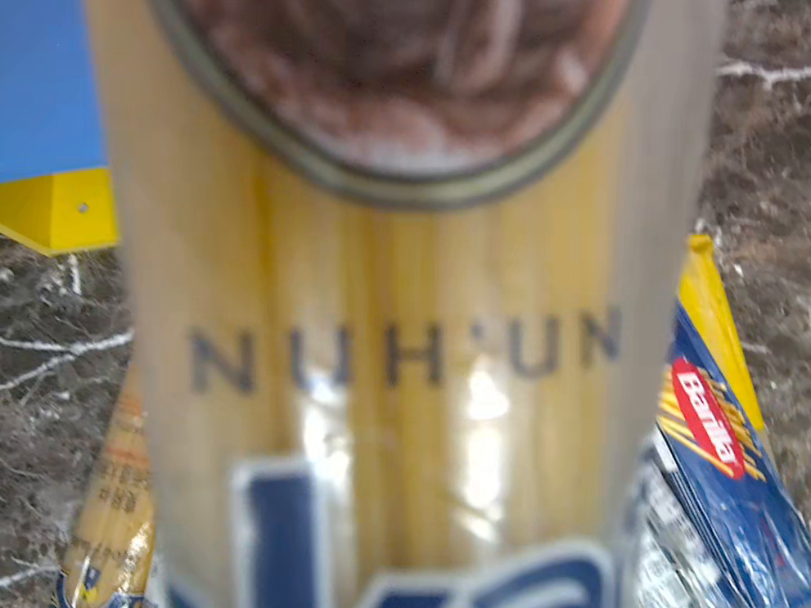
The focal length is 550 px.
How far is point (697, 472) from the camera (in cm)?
38.9
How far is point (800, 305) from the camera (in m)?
0.480
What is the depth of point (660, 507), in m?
0.378
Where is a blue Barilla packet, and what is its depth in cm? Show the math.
Position in the image: (726, 485)
Endpoints: (679, 500), (766, 450)
Span in pixels = sqrt((766 - 679)**2 + (500 - 450)**2) = 100 px
Physical span ~ 7.5 cm
Distance = focal length * physical span / span in pixels = 550 * 7.5 / 100 = 41.2 cm
